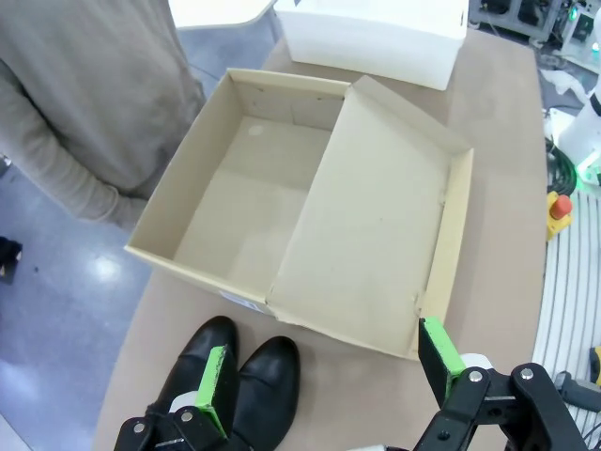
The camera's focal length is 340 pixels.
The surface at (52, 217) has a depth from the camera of 1.807 metres.
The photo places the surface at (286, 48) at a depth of 0.681 metres.
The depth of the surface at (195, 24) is 0.783 metres.
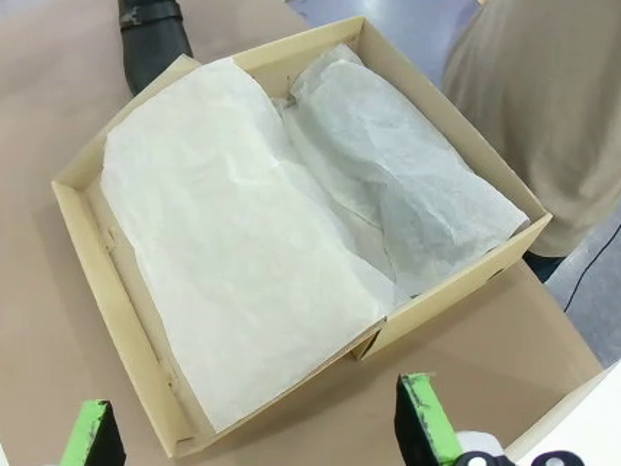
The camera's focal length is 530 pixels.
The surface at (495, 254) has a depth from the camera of 0.455 metres.
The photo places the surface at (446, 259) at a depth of 0.492 metres.
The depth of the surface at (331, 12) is 2.278 metres.
